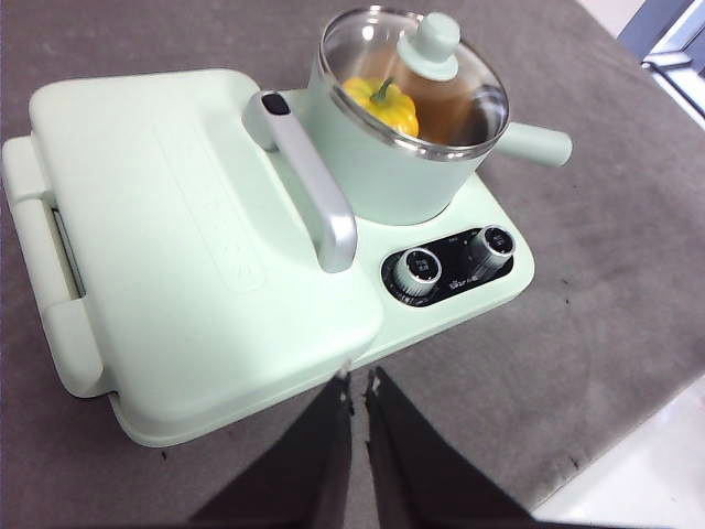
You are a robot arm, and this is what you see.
How far from the camera would you say pixel (x=142, y=19) is? Tell me briefly. -> Pixel (x=142, y=19) has a depth from the camera of 535 mm.
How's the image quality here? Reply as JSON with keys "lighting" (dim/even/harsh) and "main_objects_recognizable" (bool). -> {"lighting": "even", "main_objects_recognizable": true}
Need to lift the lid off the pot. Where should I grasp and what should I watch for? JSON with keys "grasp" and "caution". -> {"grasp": "the knob on top of the lid", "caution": "lid looks like glass, so lift it straight up gently and don't knock it on the rim"}
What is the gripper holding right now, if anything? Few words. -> nothing, it's empty
How much distance separates the camera from the pumpkin @ (x=383, y=103)? Tell me briefly. -> The pumpkin @ (x=383, y=103) is at a depth of 405 mm.
Find which of pixel (x=279, y=240) and pixel (x=444, y=339) lies farther from the camera. Answer in a sentence. -> Ranking pixel (x=279, y=240) and pixel (x=444, y=339) by depth, the farther comes out as pixel (x=444, y=339).
